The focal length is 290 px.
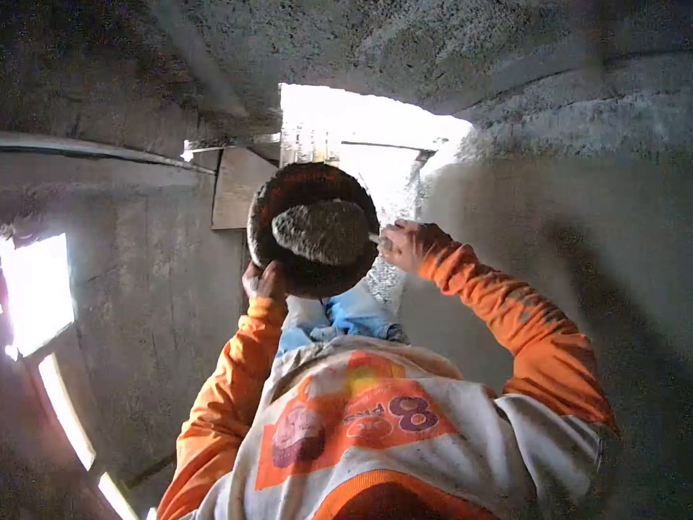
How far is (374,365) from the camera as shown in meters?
0.358

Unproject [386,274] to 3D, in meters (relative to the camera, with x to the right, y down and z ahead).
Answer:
(0.249, 0.092, 1.832)

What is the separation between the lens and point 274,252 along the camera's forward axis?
0.491m

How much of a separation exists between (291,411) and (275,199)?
350 millimetres

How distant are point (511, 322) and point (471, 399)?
156 millimetres

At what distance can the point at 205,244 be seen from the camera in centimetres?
148.7

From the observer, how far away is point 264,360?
39.5cm

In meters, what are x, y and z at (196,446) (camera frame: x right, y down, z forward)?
(-0.175, 0.214, 0.257)

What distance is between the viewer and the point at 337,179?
1.775ft

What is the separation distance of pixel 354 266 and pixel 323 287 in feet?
0.206

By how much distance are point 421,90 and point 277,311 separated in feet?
2.363

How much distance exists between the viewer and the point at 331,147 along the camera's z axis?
3.849 ft

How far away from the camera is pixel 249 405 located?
1.167 feet

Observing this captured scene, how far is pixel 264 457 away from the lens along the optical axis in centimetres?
21.1

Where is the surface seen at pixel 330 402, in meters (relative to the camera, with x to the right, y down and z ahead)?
(-0.017, 0.147, 0.278)

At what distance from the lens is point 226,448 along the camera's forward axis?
0.856 ft

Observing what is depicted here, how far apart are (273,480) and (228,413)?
0.574 ft
